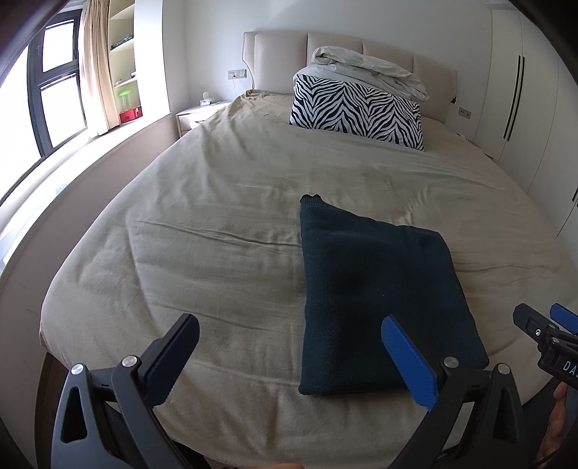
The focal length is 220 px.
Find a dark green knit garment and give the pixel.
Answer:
(376, 289)

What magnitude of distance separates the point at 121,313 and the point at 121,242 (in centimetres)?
16.2

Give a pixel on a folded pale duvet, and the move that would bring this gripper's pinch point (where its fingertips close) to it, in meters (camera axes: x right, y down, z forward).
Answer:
(369,72), offset (0.397, -0.924, 0.665)

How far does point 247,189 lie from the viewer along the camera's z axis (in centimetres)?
45.1

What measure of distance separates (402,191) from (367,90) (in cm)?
62.7

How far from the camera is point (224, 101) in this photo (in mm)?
1755

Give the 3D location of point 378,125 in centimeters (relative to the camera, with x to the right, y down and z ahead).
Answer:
(37.6, -52.6, 77.9)

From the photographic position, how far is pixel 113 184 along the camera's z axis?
3.411ft

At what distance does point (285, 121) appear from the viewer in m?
0.87

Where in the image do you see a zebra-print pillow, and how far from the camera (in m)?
(358,108), 0.767 m

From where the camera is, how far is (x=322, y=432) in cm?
16.4

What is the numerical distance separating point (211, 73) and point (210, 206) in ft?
6.95

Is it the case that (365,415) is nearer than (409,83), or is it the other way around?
(365,415)

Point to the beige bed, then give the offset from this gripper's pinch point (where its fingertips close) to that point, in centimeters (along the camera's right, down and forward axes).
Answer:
[224,202], offset (-12.8, -12.6, 28.3)

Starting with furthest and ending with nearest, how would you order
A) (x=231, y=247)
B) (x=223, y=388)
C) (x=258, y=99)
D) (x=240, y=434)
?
(x=258, y=99), (x=231, y=247), (x=223, y=388), (x=240, y=434)

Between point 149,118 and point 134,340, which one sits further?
point 149,118

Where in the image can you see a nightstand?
(199, 115)

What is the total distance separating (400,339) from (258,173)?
487 mm

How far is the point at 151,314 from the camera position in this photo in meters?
0.25

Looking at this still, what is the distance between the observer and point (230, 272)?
304 millimetres

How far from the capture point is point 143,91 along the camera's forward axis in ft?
4.41

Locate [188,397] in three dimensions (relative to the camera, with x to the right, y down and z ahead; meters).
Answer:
(-0.110, 0.160, 0.181)
